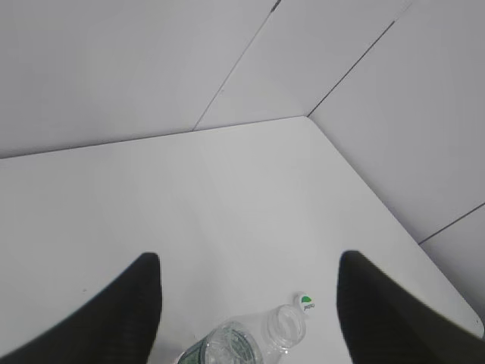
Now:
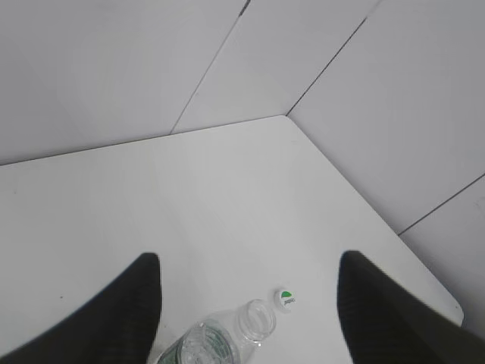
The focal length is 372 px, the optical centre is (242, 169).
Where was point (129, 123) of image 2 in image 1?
[153, 118]
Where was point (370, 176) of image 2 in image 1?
[392, 182]
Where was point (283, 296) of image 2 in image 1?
[302, 301]
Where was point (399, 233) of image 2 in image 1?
[420, 242]
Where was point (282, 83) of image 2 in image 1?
[306, 83]
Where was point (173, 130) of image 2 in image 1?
[196, 127]
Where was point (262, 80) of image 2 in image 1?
[287, 79]
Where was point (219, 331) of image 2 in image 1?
[243, 335]
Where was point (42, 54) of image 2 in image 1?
[75, 45]
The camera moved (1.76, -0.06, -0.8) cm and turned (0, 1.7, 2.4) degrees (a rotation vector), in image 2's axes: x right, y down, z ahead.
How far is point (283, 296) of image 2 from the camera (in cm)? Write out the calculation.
Same point in image 1: (302, 301)
Lens distortion: small
Without the rotation = (302, 301) rotated by (0, -1.7, -2.4) degrees = (296, 298)
Disparity in x = 296 − 283 = 13 px
Pixels from centre = 296 − 242 = 54 px
Depth = (focal length × move right − pixels from centre × move ahead) / disparity = (372 × 1.76 − 54 × (-0.8)) / 13 = (654.72 − (-43.2)) / 13 = 697.92 / 13 = 53.7 cm
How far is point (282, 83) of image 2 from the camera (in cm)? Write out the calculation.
Same point in image 1: (306, 83)
Lens distortion: small
Without the rotation = (306, 83) rotated by (0, -1.7, -2.4) degrees = (291, 81)
Disparity in x = 291 − 282 = 9 px, too small to triangulate
Depth ≈ 77.1 cm
